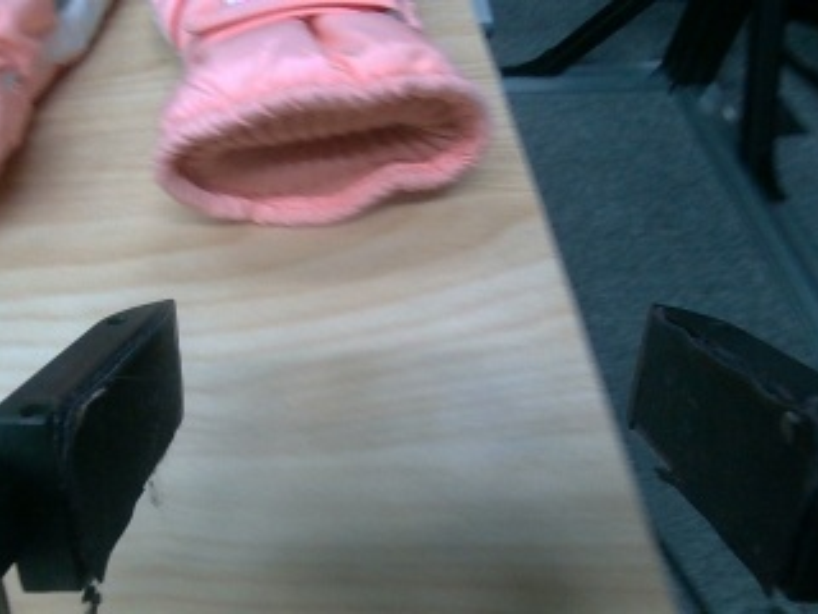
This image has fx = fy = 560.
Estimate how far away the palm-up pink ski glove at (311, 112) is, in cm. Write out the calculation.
True size: about 9.1 cm
Edges: (164, 112), (484, 112)
Apparent size = 484 - 164 = 320 px
Depth = focal length * true size / apparent size = 560 * 9.1 / 320 = 15.9 cm
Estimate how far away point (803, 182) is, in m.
1.00
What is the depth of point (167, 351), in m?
0.09
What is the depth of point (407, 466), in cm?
13.8
